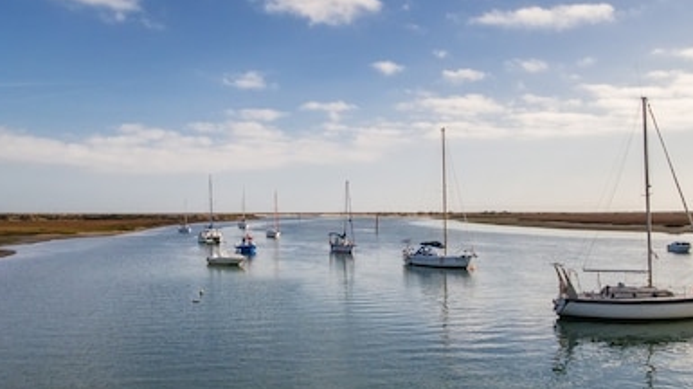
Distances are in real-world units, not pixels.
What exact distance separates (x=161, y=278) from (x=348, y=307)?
999 inches

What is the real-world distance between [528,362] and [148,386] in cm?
1516

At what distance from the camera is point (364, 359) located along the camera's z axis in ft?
93.7

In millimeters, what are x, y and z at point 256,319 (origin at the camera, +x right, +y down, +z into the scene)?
(-5185, 7340, 39464)

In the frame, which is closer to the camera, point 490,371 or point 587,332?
point 490,371

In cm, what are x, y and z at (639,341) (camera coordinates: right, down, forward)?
(1485, 745, 3276)

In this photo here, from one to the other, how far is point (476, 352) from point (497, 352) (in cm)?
105

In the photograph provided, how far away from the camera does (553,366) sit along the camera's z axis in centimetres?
2722

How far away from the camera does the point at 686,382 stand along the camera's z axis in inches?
966

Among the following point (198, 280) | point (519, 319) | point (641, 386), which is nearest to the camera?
point (641, 386)

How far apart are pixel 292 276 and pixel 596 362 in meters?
40.7

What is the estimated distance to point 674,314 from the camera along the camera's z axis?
119ft

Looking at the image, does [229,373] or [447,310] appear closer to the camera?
[229,373]

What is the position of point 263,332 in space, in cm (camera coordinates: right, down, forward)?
(-428, 724, 3535)

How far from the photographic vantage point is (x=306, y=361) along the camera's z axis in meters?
28.5

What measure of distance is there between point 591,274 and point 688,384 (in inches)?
1522

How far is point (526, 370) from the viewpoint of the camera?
26.6 metres

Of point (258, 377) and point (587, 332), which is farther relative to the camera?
point (587, 332)

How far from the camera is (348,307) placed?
44.2 meters

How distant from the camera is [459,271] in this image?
66.0 m

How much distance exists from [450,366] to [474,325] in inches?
389

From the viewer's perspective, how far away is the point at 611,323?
120 ft

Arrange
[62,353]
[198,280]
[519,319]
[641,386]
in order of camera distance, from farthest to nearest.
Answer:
[198,280] > [519,319] > [62,353] > [641,386]
